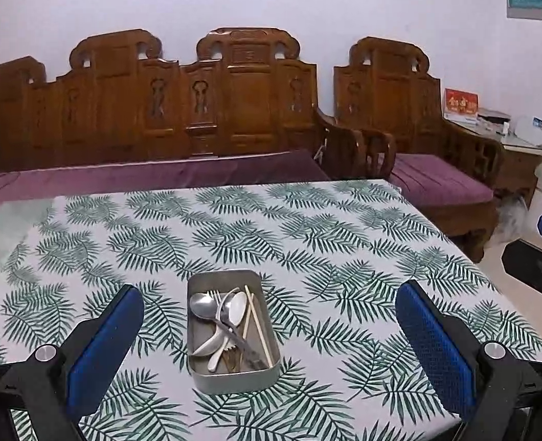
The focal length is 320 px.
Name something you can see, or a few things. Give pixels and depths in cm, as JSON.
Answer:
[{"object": "rectangular grey metal tin", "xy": [234, 335], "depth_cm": 46.1}, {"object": "table", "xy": [322, 248], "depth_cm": 69.4}]

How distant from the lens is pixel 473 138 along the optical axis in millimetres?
1380

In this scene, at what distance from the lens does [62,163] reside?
55.77 inches

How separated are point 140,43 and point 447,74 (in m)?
1.793

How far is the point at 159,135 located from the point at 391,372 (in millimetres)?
1441

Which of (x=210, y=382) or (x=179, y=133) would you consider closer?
(x=210, y=382)

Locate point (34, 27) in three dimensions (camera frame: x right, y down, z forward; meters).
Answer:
(-1.344, -1.049, 1.131)

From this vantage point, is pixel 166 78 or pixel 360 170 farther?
pixel 166 78

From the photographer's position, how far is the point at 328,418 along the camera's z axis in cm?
35.5

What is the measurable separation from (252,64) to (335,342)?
1390 millimetres

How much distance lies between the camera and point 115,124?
141.3 cm

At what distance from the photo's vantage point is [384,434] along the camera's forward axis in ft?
1.068

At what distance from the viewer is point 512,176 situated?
1.389 meters

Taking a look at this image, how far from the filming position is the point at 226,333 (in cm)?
46.2

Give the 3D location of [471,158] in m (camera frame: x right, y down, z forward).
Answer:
(1.071, -0.310, 1.412)

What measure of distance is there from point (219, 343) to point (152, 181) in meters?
0.983

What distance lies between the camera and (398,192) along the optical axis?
95.9 centimetres
